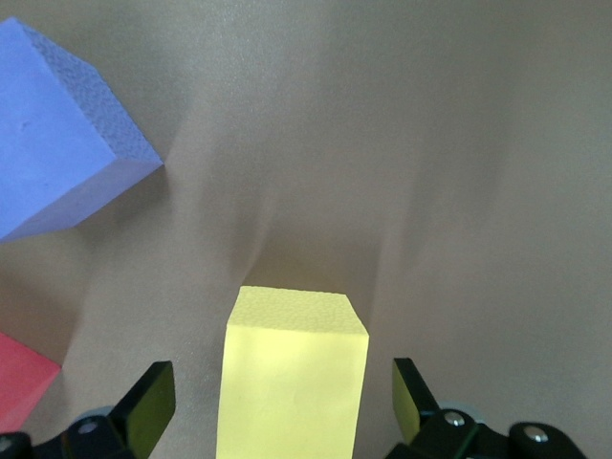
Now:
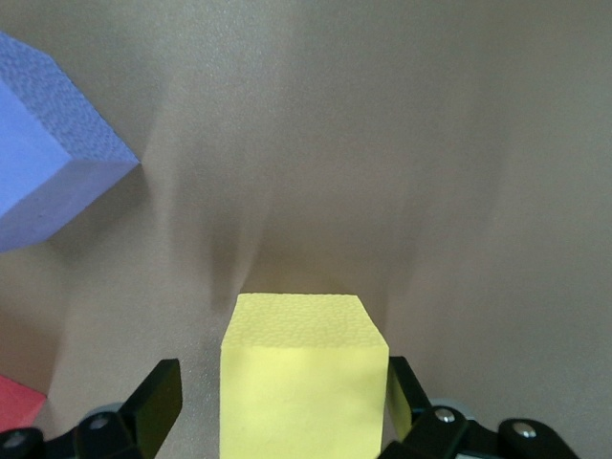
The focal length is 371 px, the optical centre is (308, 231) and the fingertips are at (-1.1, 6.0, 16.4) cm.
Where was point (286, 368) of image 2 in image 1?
[280, 348]
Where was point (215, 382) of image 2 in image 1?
[213, 364]
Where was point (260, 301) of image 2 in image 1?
[260, 293]
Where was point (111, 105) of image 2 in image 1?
[143, 113]
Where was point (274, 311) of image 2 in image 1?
[272, 301]
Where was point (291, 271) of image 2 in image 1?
[289, 269]
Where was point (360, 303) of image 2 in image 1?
[347, 301]
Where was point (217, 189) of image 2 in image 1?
[229, 192]
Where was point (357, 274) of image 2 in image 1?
[347, 276]
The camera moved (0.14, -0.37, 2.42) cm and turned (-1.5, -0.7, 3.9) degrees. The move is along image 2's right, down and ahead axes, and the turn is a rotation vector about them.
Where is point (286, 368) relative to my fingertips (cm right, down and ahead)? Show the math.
In image 1: (280, 348)
Lens distortion: small
Without the rotation = (280, 348) rotated by (1.5, 0.7, -3.9) degrees = (292, 339)
Disparity in y = 339 − 368 = -29 px
Pixels from centre = 339 − 231 = 108 px
Depth = (focal length × move down − pixels from centre × move ahead) ÷ disparity = (371 × (-0.37) − 108 × 2.42) ÷ (-29) = (-137.27 − 261.36) ÷ (-29) = -398.63 ÷ (-29) = 13.7 cm
Right of the camera = (x − centre x) × depth ÷ focal length = (286 − 308) × 13.7 ÷ 371 = -0.8 cm
Down from the camera = (y − centre y) × depth ÷ focal length = (368 − 231) × 13.7 ÷ 371 = 5.1 cm
Offset = (right, down, depth) − fingertips = (-0.8, 5.1, 13.7) − (-1.1, 6.0, 16.4) = (0.3, -0.9, -2.7) cm
Would closing now pinch that exact spot? maybe
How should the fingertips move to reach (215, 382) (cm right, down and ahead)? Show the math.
In image 1: (213, 364)
Lens distortion: small
Without the rotation = (213, 364) rotated by (1.5, 0.7, -3.9) degrees = (227, 359)
Disparity in y = 359 − 382 = -23 px
Pixels from centre = 359 − 231 = 128 px
Depth = (focal length × move down − pixels from centre × move ahead) ÷ disparity = (371 × (-0.37) − 128 × 2.42) ÷ (-23) = (-137.27 − 309.76) ÷ (-23) = -447.03 ÷ (-23) = 19.4 cm
Right of the camera = (x − centre x) × depth ÷ focal length = (215 − 308) × 19.4 ÷ 371 = -4.9 cm
Down from the camera = (y − centre y) × depth ÷ focal length = (382 − 231) × 19.4 ÷ 371 = 7.9 cm
Offset = (right, down, depth) − fingertips = (-4.9, 7.9, 19.4) − (-1.1, 6.0, 16.4) = (-3.8, 1.9, 3.0) cm
Would closing now pinch that exact spot? no
